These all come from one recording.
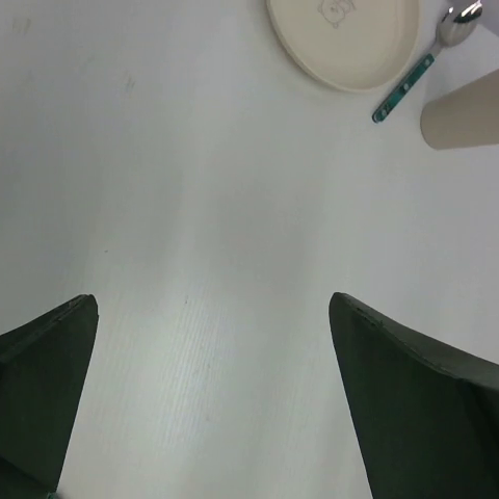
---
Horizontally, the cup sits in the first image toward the right.
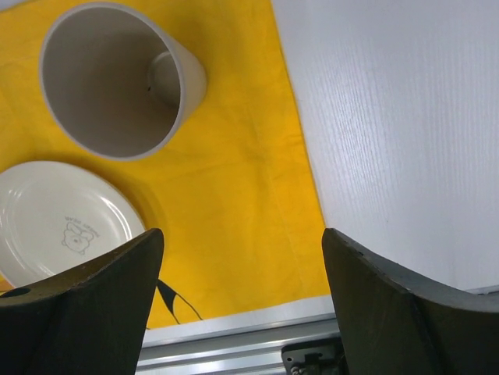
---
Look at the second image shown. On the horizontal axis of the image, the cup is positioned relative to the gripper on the left.
